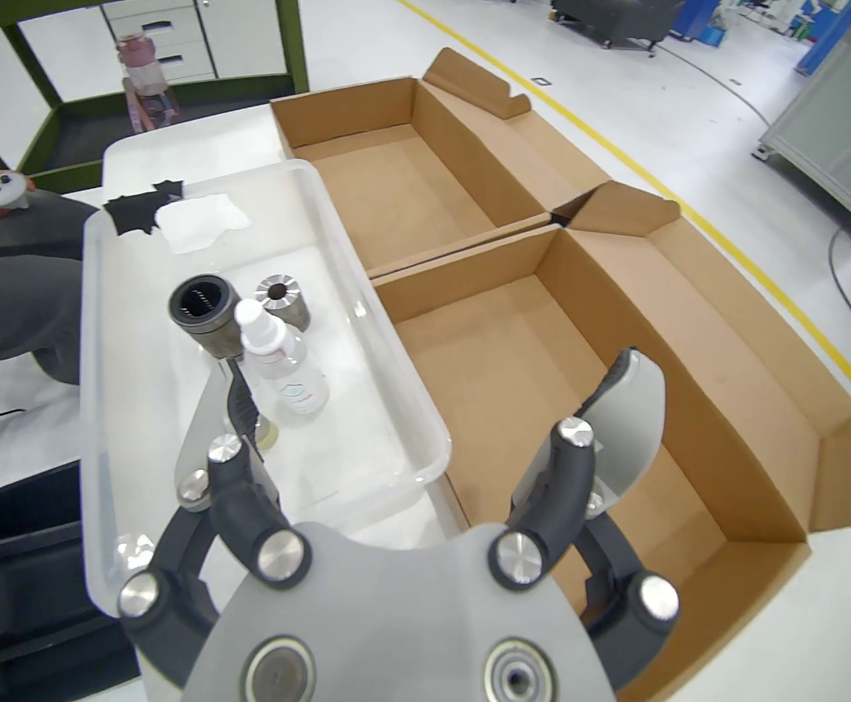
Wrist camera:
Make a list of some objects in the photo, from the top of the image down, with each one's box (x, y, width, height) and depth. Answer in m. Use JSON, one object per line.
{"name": "pink water bottle", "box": [117, 33, 62, 100], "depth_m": 0.701}
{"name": "open cardboard box", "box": [271, 49, 338, 229], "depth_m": 0.452}
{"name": "translucent plastic bin", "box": [81, 160, 370, 455], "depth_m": 0.278}
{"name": "open cardboard box", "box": [374, 183, 477, 517], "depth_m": 0.328}
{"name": "silver metal cylinder", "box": [255, 274, 55, 58], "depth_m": 0.293}
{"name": "dark metal cylinder", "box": [168, 275, 75, 83], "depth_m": 0.278}

